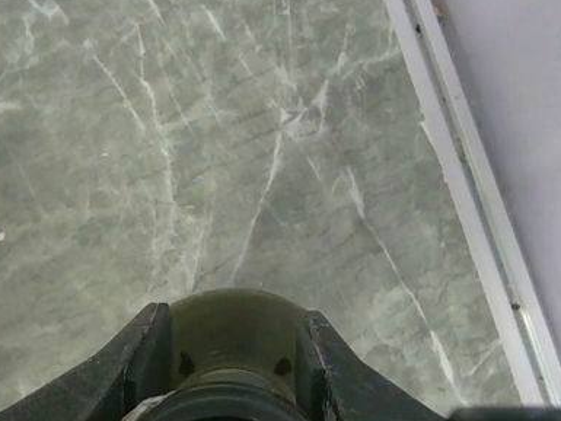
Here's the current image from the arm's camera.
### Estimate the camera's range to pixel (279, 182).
38.0cm

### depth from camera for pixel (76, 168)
36.5cm

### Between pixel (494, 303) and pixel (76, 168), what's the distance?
26.3cm

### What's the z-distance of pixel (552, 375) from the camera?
38.8cm

